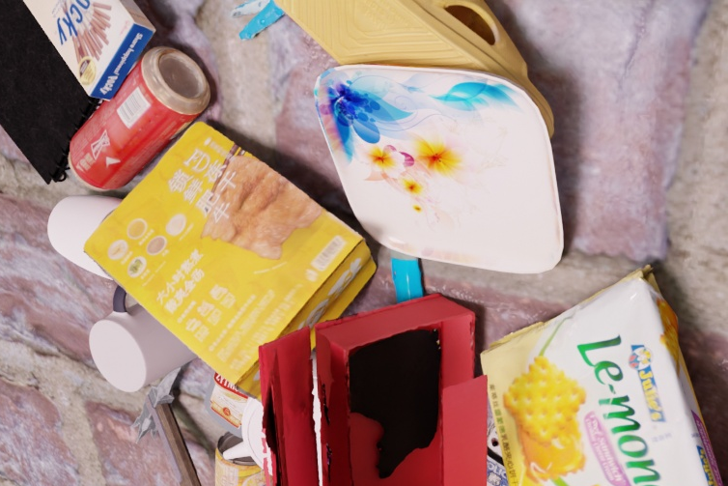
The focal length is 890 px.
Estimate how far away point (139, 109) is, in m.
0.796
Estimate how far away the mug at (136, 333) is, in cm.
91.2
